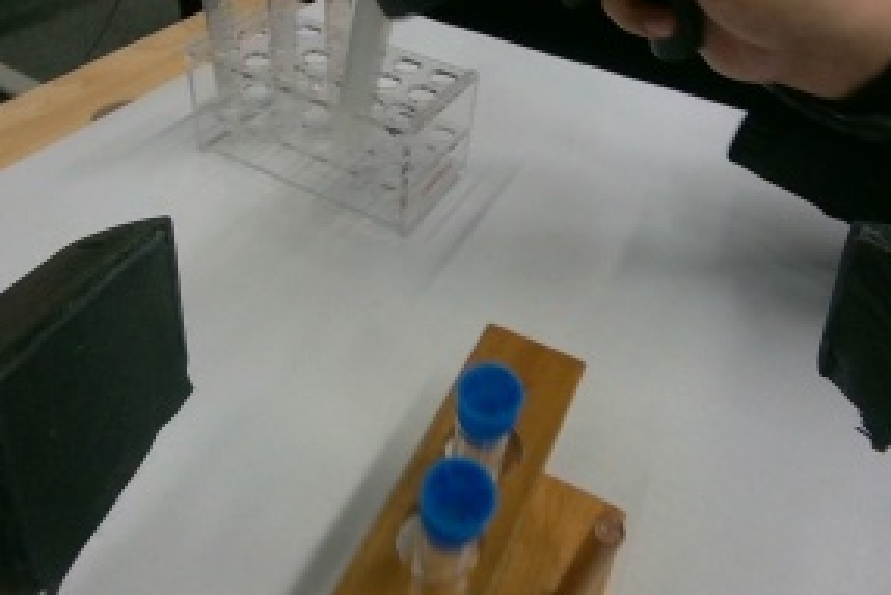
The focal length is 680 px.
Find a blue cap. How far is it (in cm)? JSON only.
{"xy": [459, 493], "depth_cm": 14.4}
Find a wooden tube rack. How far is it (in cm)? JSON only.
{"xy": [552, 540], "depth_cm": 24.6}
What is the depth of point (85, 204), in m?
0.386
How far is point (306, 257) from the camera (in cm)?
36.9
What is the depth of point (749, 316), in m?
0.365
